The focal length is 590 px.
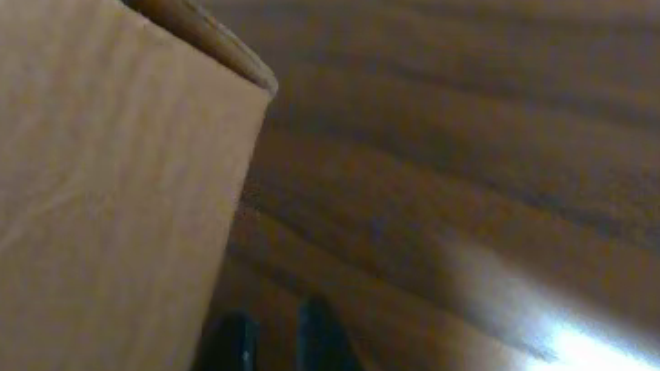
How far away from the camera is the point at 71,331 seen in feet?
0.232

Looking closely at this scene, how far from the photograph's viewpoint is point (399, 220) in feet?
0.379

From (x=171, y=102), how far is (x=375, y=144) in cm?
4.7

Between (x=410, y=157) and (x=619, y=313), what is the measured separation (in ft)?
0.132

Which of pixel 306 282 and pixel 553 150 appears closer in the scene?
pixel 553 150

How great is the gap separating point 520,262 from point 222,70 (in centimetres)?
5.8

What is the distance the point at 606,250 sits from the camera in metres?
0.094

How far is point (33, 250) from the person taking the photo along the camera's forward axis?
0.066m

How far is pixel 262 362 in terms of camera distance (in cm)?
14.9

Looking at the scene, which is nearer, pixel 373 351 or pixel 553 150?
pixel 553 150

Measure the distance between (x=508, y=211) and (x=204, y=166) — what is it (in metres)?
0.051

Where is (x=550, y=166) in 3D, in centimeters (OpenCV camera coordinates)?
(3.4, -0.3, 9.6)

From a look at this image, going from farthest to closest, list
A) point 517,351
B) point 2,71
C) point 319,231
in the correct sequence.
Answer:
point 319,231, point 517,351, point 2,71

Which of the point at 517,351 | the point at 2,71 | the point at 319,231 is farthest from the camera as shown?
the point at 319,231

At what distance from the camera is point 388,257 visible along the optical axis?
0.119m

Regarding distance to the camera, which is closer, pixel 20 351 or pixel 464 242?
pixel 20 351

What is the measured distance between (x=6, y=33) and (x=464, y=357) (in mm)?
93

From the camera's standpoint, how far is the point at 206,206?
0.086 metres

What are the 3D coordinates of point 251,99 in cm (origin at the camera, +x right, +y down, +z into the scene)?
(-1.2, -1.3, 9.0)

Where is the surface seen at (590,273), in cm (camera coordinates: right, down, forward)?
(3.9, 1.3, 9.7)

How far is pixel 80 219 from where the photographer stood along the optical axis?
70 mm

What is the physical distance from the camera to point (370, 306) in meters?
0.124

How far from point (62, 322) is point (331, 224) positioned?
0.215ft
